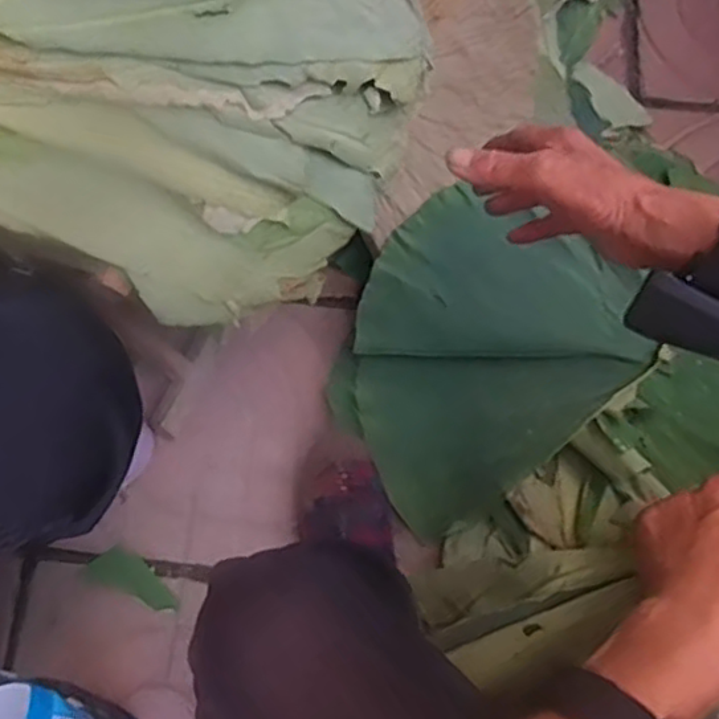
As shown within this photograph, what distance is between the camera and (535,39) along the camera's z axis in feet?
3.00

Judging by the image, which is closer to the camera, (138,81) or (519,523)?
(138,81)

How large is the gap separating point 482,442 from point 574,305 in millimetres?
159

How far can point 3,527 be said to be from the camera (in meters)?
0.43

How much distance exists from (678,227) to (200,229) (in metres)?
0.30

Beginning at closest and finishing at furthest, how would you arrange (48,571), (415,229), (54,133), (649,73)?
(54,133)
(48,571)
(415,229)
(649,73)

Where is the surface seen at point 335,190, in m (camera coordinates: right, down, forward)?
(-0.018, -0.122, 0.578)

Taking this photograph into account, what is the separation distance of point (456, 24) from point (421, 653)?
70.1 centimetres

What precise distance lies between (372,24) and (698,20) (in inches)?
24.96

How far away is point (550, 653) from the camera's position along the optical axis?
0.42 m

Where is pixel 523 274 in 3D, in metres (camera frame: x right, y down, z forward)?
(0.163, -0.084, 0.817)

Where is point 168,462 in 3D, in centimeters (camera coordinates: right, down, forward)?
(-19.8, 10.7, 80.2)

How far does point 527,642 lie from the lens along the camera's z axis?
1.400 feet

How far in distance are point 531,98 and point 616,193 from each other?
0.52 metres

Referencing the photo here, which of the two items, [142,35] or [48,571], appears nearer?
[142,35]

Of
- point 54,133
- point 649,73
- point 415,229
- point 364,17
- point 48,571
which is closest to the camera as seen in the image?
point 54,133

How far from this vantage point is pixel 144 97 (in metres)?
0.49

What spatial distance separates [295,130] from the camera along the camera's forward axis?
0.55 meters

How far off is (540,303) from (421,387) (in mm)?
141

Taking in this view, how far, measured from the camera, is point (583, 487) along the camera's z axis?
2.592 ft

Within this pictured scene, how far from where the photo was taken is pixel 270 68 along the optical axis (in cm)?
52.7

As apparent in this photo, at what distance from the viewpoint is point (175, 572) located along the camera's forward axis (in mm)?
769
